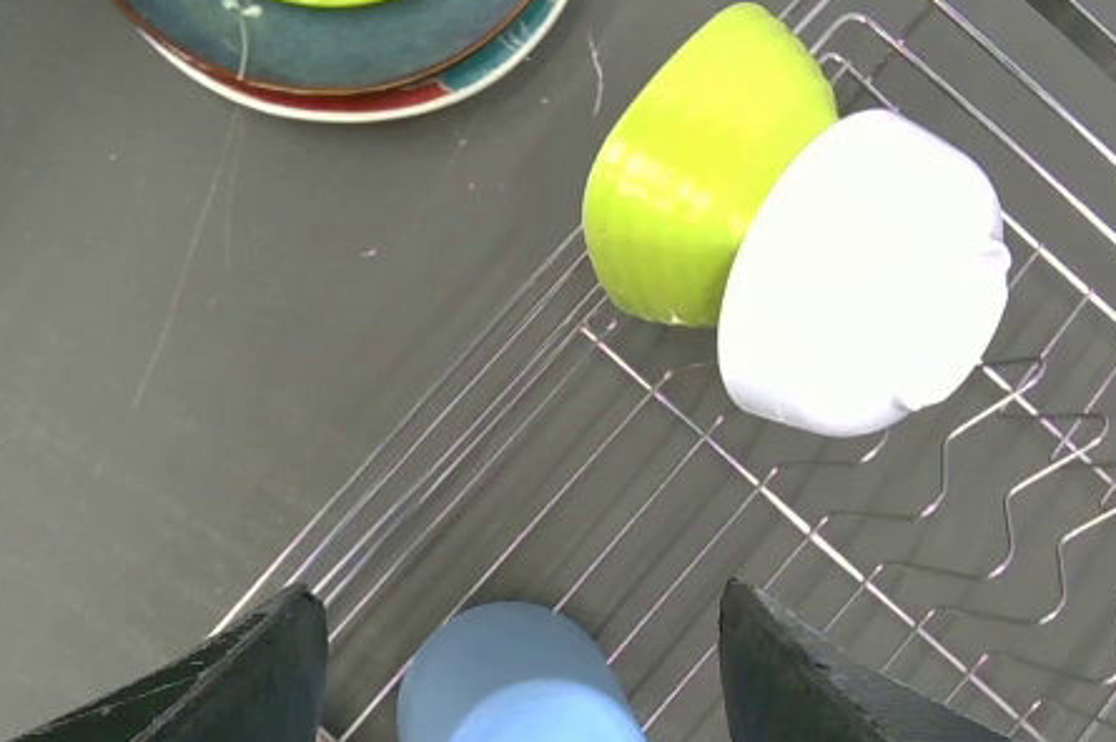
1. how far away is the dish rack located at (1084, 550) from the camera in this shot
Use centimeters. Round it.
45 centimeters.
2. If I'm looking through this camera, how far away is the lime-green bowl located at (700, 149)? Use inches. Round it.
12 inches.
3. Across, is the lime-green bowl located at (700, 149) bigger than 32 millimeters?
Yep.
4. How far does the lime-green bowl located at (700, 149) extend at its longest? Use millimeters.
105 millimeters.
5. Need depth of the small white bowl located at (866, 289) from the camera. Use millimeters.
294 millimeters.
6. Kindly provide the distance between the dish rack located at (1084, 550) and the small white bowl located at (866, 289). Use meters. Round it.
0.23 meters.
